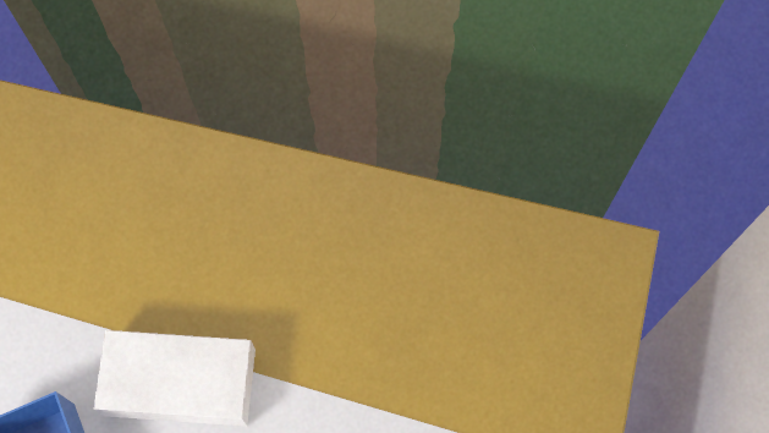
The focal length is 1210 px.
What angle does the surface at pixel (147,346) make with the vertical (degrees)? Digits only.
90
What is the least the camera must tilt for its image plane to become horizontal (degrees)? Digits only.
18
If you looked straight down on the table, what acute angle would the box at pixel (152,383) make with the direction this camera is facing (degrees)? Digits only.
87
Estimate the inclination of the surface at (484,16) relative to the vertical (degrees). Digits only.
0
